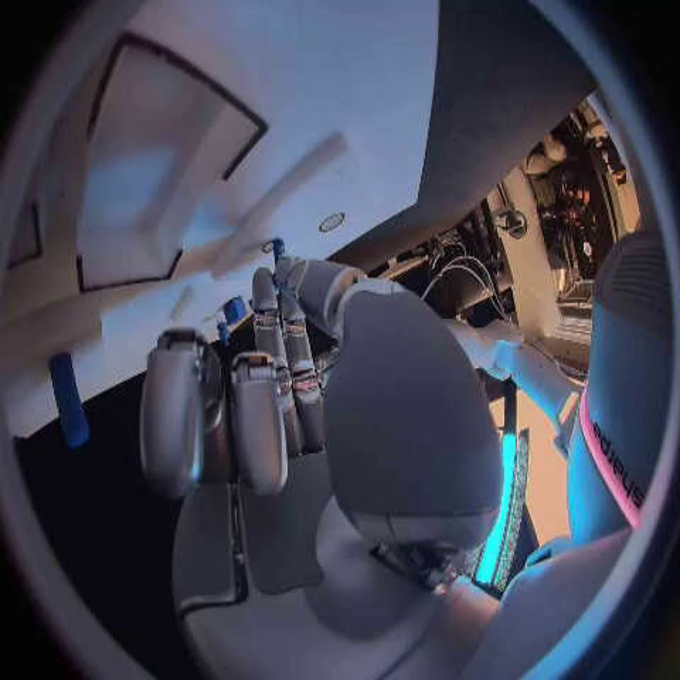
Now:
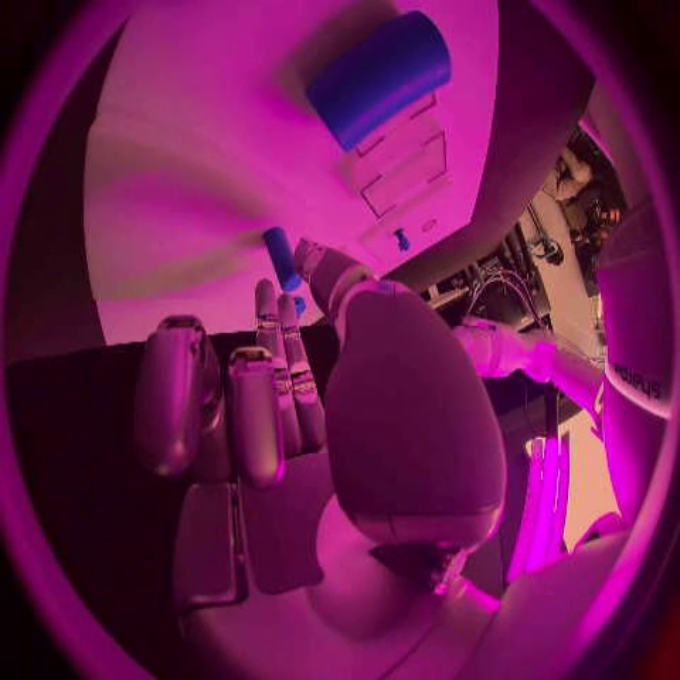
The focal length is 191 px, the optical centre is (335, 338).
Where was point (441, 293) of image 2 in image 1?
[399, 262]
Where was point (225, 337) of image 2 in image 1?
[121, 388]
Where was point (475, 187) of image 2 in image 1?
[417, 153]
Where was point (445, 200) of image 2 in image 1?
[355, 179]
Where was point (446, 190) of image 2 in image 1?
[350, 162]
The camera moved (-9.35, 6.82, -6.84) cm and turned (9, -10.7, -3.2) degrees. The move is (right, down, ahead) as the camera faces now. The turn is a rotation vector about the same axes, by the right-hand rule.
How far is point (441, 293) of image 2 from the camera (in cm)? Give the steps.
Same point in image 1: (399, 262)
Lens distortion: too large to triangulate
Estimated depth ≈ 152.4 cm
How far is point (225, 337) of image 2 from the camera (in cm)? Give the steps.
Same point in image 1: (121, 388)
Lens distortion: too large to triangulate
Estimated depth ≈ 26.8 cm
